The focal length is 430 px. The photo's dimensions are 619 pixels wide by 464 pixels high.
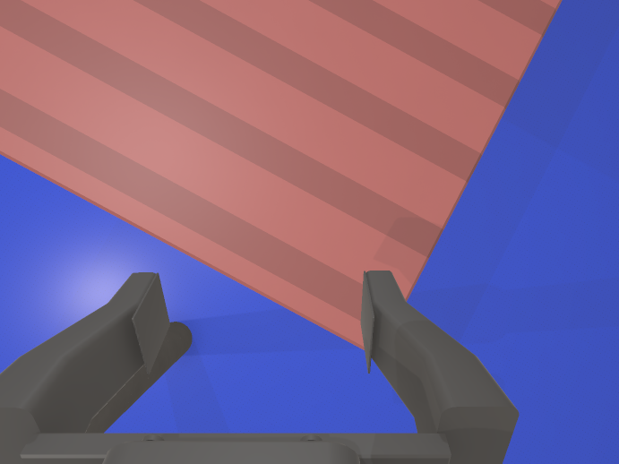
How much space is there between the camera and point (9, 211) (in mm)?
1116

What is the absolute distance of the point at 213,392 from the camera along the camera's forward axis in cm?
112.1

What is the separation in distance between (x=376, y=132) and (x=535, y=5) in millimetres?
125

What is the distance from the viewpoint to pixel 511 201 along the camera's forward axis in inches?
46.65

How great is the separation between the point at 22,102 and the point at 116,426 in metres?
1.093

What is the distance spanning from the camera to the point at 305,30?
25.1 cm

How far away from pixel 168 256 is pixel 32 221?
36.9 centimetres

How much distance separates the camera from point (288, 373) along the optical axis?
1.133m

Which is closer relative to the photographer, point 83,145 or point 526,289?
point 83,145

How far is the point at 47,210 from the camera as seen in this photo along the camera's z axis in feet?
3.680

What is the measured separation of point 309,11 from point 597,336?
1.286 meters

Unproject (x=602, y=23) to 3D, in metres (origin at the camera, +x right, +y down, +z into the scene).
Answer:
(0.835, -0.594, 1.222)

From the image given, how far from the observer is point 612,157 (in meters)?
1.205

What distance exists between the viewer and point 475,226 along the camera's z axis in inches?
46.32

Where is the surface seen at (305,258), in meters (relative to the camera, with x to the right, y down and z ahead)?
(-0.003, 0.015, 0.245)

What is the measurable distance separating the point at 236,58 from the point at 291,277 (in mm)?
132

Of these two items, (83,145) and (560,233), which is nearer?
(83,145)

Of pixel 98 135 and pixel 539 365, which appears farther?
pixel 539 365

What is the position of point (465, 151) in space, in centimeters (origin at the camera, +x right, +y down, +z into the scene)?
(9.2, -4.7, 25.3)

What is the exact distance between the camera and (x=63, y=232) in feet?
3.678

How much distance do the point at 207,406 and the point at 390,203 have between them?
40.91 inches
